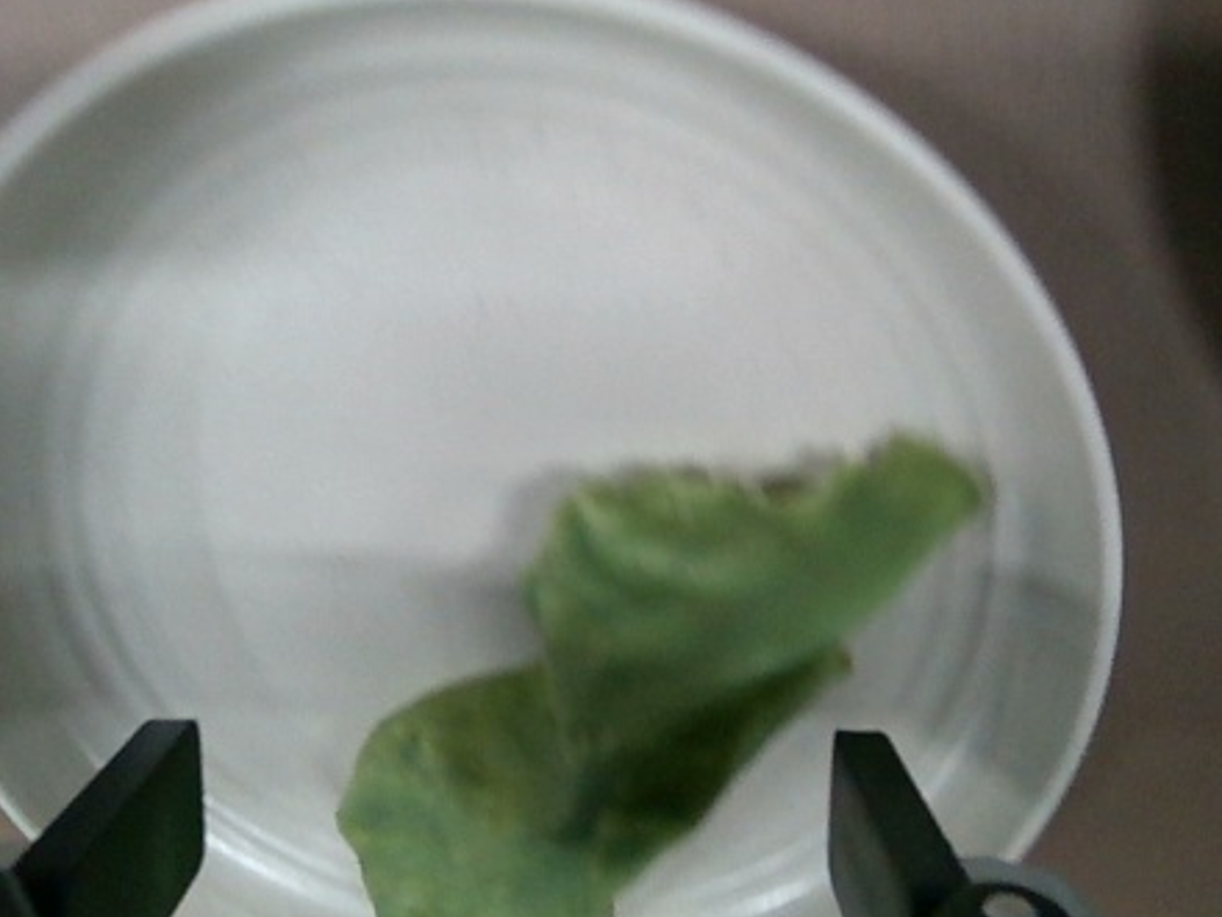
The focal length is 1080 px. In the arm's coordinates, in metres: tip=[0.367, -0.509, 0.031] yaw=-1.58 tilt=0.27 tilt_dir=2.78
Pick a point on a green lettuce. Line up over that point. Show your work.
Green lettuce: pixel (648, 701)
Where the gripper would land: (531, 725)
Error right in the image ~ 0.020 m
Error up in the image ~ 0.007 m
Image right, in the arm's axes = (cos(yaw), sin(yaw)) = (cos(-1.58), sin(-1.58)) = (-0.009, -1.000)
Image up, in the arm's axes = (-sin(yaw), cos(yaw)) = (1.000, -0.009)
Move = error right * image right + error up * image up = 0.020 * (-0.009, -1.000) + 0.007 * (1.000, -0.009) = (0.007, -0.020) m
Goal = tip + move = (0.367, -0.509) + (0.007, -0.020) = (0.374, -0.529) m
Distance to move = sqrt(0.007**2 + (-0.020)**2) = 0.021 m
Lined up already (within 0.02 m)? 0.021 >= 0.02, so no
